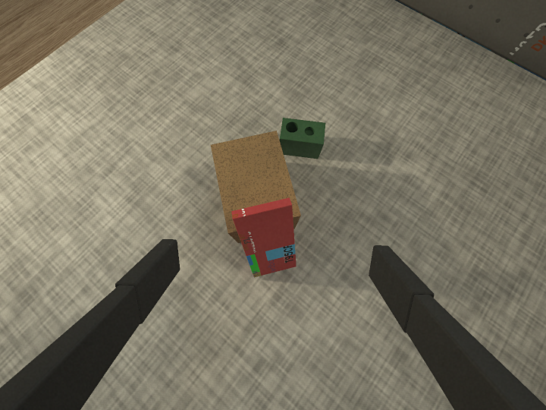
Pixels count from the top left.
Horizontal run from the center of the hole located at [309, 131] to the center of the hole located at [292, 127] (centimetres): 2.5
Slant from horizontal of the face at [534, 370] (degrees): 0
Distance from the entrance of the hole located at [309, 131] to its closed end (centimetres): 0.8
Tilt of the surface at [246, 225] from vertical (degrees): 26
